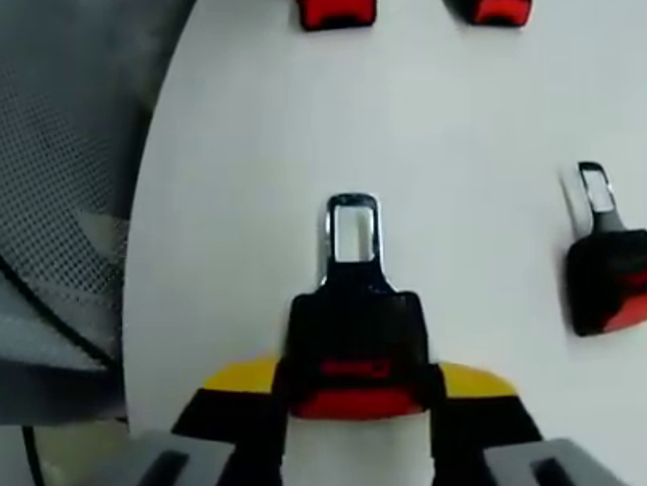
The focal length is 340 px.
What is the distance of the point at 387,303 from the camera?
0.125 meters

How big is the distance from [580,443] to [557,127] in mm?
174

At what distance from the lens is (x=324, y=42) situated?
0.189m

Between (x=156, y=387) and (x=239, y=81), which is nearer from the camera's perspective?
(x=156, y=387)

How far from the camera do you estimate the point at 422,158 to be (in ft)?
0.514

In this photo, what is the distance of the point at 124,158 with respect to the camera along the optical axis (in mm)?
179

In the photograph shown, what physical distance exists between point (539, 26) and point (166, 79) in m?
0.285

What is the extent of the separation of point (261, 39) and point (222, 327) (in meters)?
0.180

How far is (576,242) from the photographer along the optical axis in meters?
0.128

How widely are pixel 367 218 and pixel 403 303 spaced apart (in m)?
0.043

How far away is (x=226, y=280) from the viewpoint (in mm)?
145

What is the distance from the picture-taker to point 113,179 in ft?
0.551

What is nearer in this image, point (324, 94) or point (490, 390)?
point (490, 390)

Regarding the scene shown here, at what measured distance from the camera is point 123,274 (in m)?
0.159

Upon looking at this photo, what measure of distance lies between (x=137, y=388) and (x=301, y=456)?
80 mm

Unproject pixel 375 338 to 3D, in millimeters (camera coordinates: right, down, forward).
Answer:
(18, 34, 115)

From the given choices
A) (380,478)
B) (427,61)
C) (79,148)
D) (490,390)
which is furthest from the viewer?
(427,61)

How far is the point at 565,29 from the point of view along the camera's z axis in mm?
188

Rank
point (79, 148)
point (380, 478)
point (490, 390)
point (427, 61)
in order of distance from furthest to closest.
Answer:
point (427, 61)
point (79, 148)
point (380, 478)
point (490, 390)

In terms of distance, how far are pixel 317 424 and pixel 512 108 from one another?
19.1 centimetres

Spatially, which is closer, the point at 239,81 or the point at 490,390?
the point at 490,390

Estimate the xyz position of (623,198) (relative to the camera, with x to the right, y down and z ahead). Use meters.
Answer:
(0.174, -0.022, 0.140)

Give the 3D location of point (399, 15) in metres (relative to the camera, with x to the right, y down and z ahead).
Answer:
(0.052, -0.158, 0.195)
